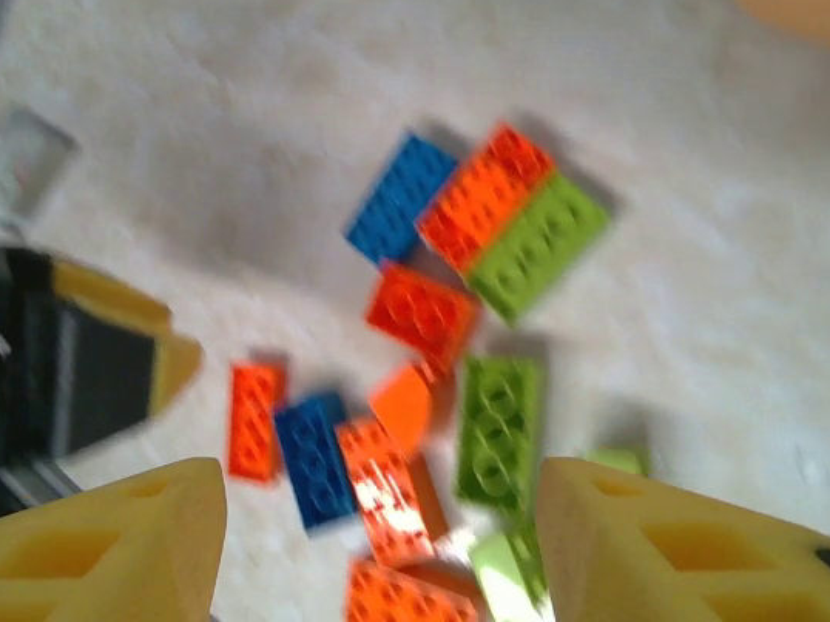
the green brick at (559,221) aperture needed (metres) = 0.030
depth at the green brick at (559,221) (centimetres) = 26.4
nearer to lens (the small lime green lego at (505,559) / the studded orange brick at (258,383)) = small lime green lego
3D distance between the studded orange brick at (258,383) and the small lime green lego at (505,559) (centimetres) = 15.9
